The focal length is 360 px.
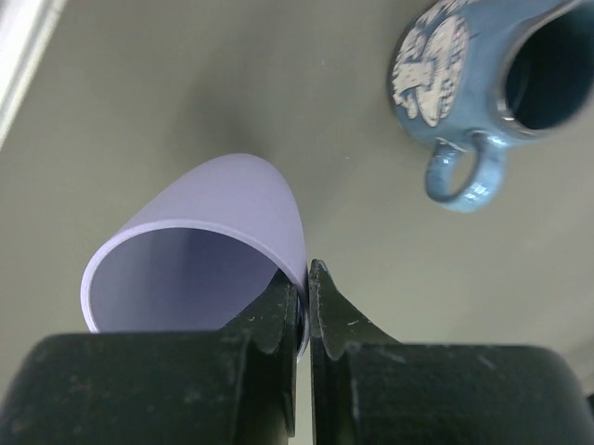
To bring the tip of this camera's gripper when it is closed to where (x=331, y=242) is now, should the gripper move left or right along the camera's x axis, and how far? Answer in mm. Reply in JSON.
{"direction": "right", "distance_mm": 21}

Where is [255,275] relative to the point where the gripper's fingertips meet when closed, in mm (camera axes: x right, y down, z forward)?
(-23, 6, 25)

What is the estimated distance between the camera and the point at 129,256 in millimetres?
137

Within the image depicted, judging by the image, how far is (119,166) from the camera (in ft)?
0.764

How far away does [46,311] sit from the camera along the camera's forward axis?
26.6cm

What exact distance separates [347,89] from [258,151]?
6.9cm

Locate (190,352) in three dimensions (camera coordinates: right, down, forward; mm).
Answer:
(-10, 12, 33)

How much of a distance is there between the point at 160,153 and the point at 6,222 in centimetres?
11.5

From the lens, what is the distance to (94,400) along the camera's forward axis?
0.101ft

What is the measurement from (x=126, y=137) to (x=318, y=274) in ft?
0.562

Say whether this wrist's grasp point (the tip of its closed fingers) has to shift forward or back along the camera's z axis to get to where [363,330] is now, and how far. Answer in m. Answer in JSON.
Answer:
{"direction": "back", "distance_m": 0.069}

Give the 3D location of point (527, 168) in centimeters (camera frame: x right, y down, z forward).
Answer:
(16.3, -4.0, 25.9)

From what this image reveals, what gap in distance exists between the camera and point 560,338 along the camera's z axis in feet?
1.048

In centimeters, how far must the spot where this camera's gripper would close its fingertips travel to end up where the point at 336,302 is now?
5.2

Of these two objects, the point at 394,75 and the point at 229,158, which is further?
the point at 394,75

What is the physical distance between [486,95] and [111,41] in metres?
0.205

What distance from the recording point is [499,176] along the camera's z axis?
17.4cm

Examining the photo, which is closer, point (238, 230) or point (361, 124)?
point (238, 230)

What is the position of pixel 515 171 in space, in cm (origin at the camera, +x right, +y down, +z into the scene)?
(15.4, -3.7, 25.9)

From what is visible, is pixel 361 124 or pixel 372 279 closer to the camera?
pixel 361 124

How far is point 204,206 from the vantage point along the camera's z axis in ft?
0.379

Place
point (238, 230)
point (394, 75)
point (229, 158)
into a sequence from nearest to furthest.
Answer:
1. point (238, 230)
2. point (229, 158)
3. point (394, 75)

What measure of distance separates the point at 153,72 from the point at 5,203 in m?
0.132

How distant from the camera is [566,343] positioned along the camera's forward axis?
1.057 feet

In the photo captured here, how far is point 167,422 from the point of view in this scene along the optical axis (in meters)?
0.030

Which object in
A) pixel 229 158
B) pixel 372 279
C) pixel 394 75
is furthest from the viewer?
pixel 372 279

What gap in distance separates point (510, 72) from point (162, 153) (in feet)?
0.757
